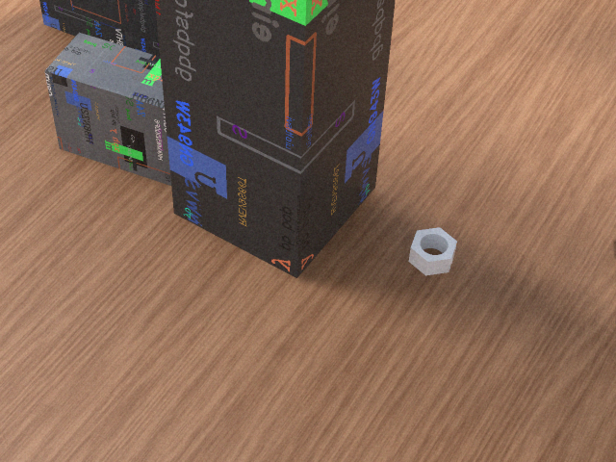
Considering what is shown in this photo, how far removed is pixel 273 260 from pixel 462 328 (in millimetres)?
91

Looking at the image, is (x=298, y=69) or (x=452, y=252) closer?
(x=298, y=69)

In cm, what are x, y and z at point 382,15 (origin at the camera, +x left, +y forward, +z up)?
(-3.1, 46.5, 8.9)

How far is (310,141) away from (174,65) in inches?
2.55

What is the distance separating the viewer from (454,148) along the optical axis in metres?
0.575

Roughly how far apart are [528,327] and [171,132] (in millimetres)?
180

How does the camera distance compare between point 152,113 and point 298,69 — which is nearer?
point 298,69

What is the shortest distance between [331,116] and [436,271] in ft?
0.320

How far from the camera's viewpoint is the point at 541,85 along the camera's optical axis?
0.609 metres

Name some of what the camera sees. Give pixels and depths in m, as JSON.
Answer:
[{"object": "box", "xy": [111, 106], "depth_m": 0.526}]

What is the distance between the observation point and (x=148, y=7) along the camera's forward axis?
0.580 meters

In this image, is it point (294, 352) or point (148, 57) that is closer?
point (294, 352)

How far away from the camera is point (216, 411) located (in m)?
0.467

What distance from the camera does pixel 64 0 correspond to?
60.8 cm

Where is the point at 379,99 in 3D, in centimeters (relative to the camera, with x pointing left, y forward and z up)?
(-3.2, 50.5, 5.9)

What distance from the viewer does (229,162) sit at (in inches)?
19.15

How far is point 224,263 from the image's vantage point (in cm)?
52.0

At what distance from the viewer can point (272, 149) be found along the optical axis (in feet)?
1.521
